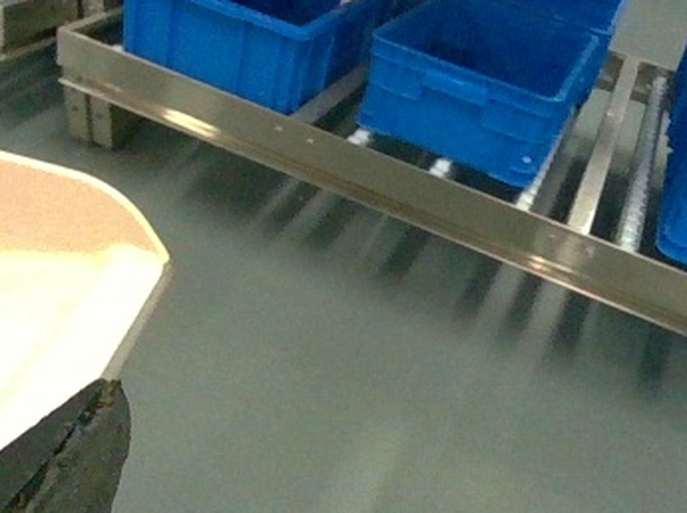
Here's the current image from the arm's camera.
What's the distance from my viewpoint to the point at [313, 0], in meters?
1.701 meters
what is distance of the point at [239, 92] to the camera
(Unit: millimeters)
1327 millimeters
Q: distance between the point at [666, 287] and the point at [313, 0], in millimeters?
964 millimeters
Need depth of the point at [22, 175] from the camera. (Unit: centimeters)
27.5 centimeters
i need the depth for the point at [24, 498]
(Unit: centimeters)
8.0 centimeters
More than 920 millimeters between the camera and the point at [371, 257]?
yes
